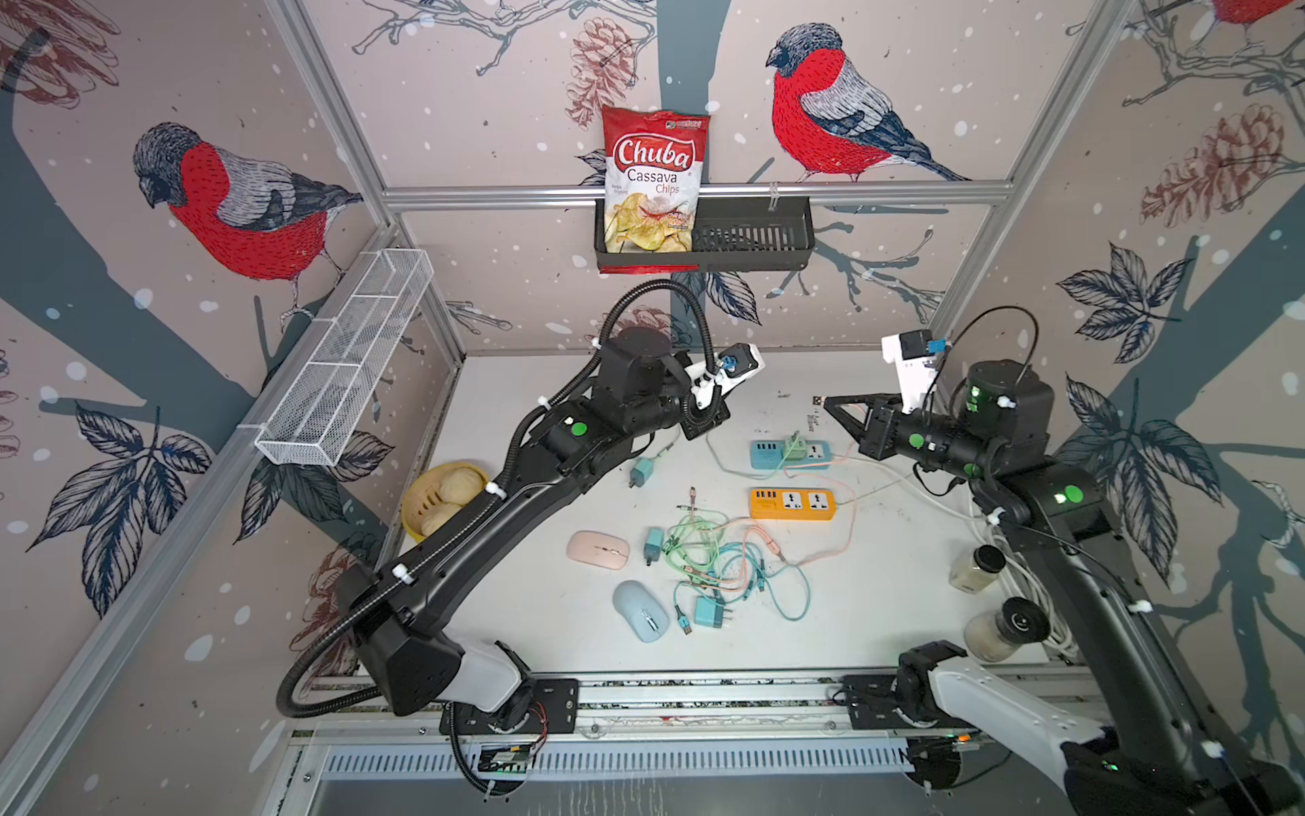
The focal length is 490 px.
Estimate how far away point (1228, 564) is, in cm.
59.7
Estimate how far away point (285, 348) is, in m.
0.735
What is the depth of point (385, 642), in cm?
38.4
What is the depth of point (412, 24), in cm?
76.3
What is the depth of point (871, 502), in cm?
97.4
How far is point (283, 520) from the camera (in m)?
0.729
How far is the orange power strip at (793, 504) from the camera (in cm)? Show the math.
Endpoints: (749, 504), (837, 504)
Real size ≈ 16.8 cm
Size in the image = 837 - 749 = 88 px
Depth = focal length · real size / size in the image = 490 · 16.8 / 88 = 93.5 cm
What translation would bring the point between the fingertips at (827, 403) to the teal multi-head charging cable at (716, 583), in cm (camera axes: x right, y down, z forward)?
-12.2, 31.6, 21.5
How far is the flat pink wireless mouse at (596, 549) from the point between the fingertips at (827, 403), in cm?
49.0
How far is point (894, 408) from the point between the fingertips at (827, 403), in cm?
11.4
